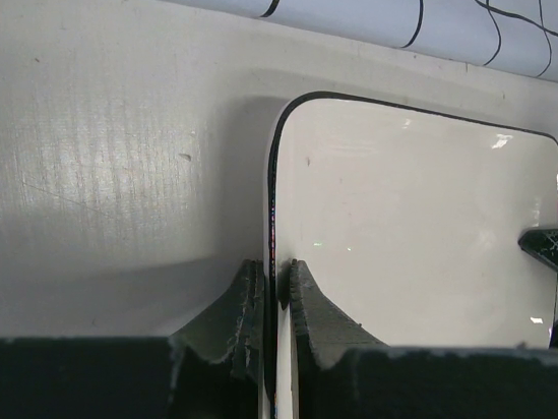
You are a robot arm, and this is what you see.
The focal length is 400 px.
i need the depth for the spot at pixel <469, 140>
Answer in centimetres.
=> Approx. 22.3 cm
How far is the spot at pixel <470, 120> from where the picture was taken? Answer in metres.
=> Approx. 0.224 m
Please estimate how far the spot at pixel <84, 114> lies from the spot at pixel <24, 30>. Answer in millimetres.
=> Approx. 24 mm
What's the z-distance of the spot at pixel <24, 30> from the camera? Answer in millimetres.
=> Approx. 102 mm
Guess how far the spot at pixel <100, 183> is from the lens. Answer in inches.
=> Approx. 4.6 in
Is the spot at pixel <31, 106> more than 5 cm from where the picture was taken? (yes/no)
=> Yes
